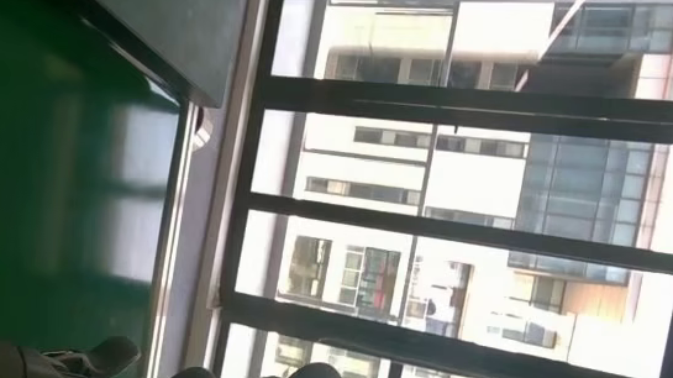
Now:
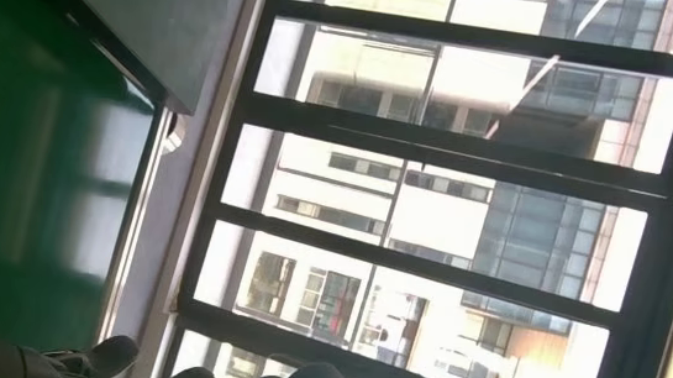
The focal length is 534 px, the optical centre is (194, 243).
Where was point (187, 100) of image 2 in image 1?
[213, 93]
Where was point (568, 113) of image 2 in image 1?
[601, 53]
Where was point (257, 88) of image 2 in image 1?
[274, 71]
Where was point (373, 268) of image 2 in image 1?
[413, 239]
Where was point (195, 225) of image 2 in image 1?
[228, 217]
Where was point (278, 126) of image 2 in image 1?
[299, 107]
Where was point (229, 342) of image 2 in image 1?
[274, 331]
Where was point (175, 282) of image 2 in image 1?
[215, 276]
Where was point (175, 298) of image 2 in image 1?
[217, 292]
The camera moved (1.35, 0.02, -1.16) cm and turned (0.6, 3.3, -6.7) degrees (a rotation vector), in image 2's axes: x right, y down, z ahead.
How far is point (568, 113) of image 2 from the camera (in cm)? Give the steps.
Same point in image 1: (601, 53)
Lens distortion: small
Corrected for the turn = (601, 53) rotated by (-0.6, -3.3, 6.7) degrees = (571, 112)
Parallax in x = 571 - 568 = 3 px, too small to triangulate
Estimated depth ~ 244.1 cm
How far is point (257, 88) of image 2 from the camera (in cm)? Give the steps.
Same point in image 1: (274, 71)
Lens distortion: small
Corrected for the turn = (274, 71) rotated by (-0.6, -3.3, 6.7) degrees = (262, 87)
Parallax in x = 262 - 257 = 5 px, too small to triangulate
Estimated depth ~ 296.9 cm
